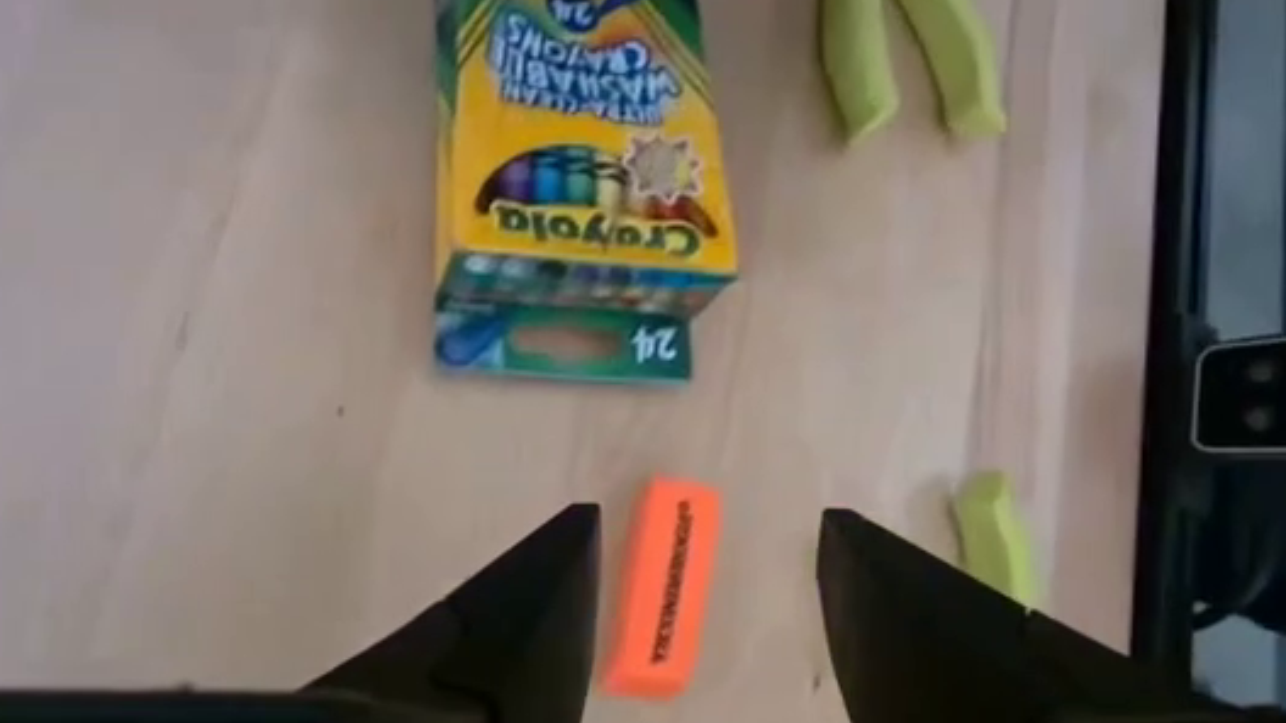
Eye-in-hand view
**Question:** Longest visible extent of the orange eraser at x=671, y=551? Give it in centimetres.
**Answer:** 6 cm.

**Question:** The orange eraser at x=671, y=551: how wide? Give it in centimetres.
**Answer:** 2 cm.

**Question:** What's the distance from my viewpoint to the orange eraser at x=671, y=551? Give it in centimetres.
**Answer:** 21 cm.

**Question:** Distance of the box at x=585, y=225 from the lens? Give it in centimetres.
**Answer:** 19 cm.

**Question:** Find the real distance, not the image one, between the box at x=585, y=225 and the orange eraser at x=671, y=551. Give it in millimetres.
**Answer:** 88 mm.

